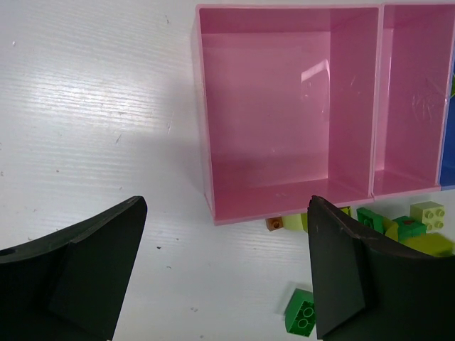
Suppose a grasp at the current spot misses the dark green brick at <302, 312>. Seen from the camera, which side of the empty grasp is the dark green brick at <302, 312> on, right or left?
right
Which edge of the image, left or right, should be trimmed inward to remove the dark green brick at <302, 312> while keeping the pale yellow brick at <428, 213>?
left
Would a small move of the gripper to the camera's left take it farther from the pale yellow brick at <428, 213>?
yes
